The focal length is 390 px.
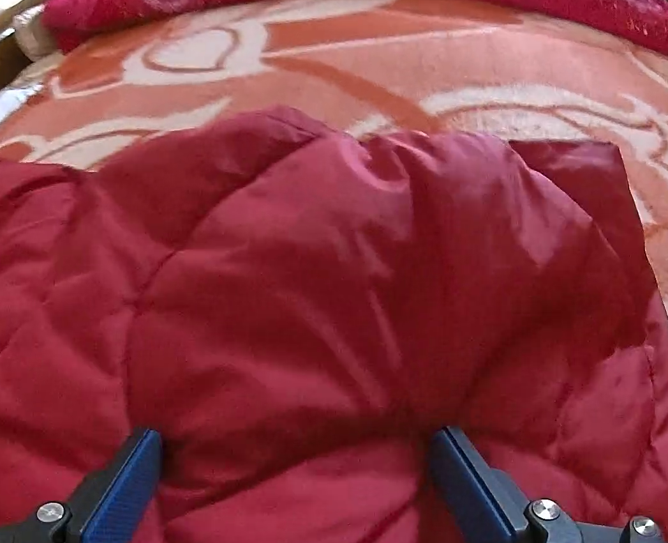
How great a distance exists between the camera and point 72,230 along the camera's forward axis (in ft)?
0.481

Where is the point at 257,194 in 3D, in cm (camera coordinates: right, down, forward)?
(-2.6, -2.7, 13.2)

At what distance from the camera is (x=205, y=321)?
0.369 ft

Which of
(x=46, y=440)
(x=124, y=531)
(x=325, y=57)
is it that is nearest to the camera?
(x=124, y=531)

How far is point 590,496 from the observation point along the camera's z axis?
0.284 ft

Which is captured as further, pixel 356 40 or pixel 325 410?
pixel 356 40

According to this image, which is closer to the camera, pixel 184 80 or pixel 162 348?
pixel 162 348

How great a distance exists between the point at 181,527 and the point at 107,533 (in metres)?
0.030

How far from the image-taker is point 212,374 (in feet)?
0.344

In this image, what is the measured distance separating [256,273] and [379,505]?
7.6 cm

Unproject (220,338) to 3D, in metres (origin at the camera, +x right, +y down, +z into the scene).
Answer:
(-0.033, 0.019, 0.110)

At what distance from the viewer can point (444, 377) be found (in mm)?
111

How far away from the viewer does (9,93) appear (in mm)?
578

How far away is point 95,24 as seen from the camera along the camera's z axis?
2.550 ft

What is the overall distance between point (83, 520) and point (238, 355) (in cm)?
6.2

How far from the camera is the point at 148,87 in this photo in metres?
0.473

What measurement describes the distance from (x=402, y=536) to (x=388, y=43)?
0.535m

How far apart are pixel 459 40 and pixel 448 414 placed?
1.738 ft

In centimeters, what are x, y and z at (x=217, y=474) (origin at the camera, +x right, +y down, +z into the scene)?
(-3.2, 5.6, 9.5)

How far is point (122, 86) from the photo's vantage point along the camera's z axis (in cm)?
50.2

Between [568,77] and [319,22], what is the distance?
1.264 feet

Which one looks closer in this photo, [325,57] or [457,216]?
[457,216]

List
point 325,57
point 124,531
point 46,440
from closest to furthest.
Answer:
point 124,531
point 46,440
point 325,57
